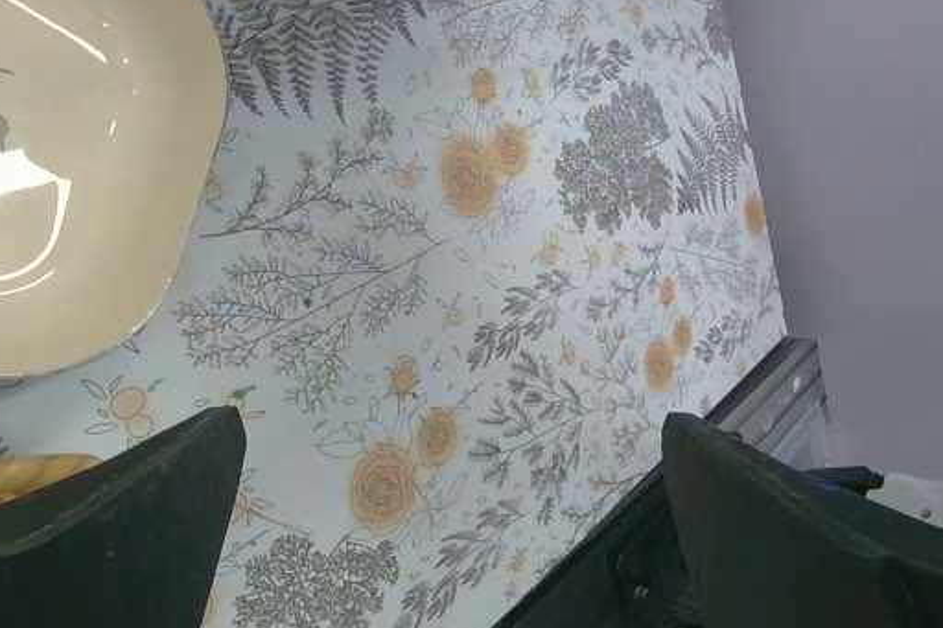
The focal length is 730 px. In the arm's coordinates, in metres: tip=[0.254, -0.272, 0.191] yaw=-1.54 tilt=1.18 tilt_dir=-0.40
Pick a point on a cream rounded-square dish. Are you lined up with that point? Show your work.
Cream rounded-square dish: pixel (56, 74)
Spot straight below the gripper: (127, 425)
Offset right in the picture: about -0.042 m
Offset up in the picture: about 0.112 m
Picture right, in the arm's axes = (cos(yaw), sin(yaw)) = (cos(-1.54), sin(-1.54)) = (0.031, -1.000)
Picture up, in the arm's axes = (-sin(yaw), cos(yaw)) = (1.000, 0.031)
Move = offset right * picture right + offset up * picture up = -0.042 * (0.031, -1.000) + 0.112 * (1.000, 0.031) = (0.111, 0.045) m
Target = tip + move = (0.254, -0.272) + (0.111, 0.045) = (0.365, -0.227) m
Distance to move = sqrt(0.111^2 + 0.045^2) = 0.120 m
Lined up (within 0.02 m)? 0.120 >= 0.02, so no
